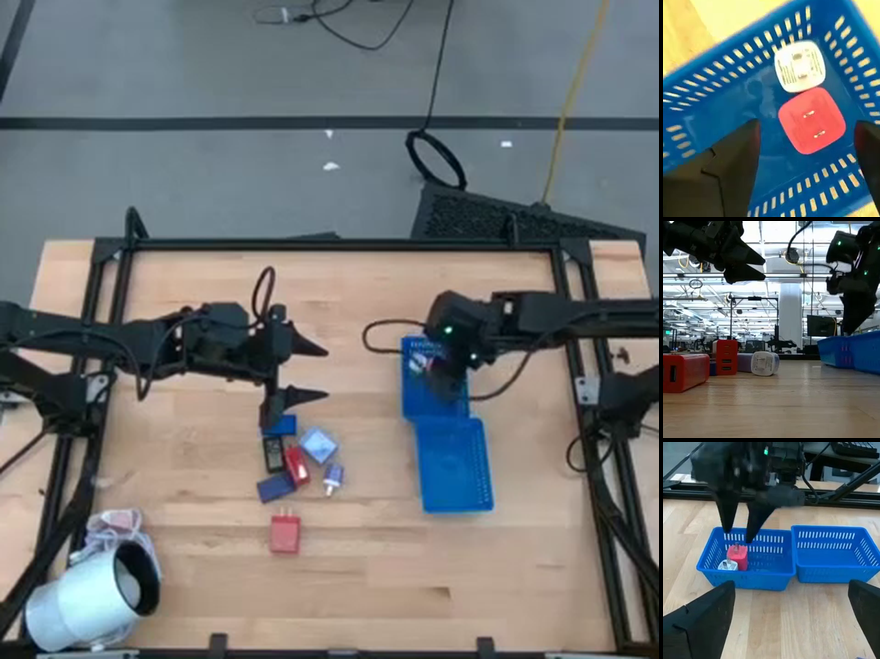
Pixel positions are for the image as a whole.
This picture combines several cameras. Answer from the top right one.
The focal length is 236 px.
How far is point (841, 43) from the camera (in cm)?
15.0
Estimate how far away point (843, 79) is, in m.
0.176
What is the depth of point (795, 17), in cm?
13.5
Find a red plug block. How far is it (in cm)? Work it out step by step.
Location: (812, 120)
Opposite edges: (797, 94), (826, 146)
Span in the image = √((826 - 797)² + (146 - 94)²) = 60 px
Actual span ≈ 3.5 cm
Depth = focal length · actual span / span in the image = 236 · 3.5 / 60 = 13.8 cm
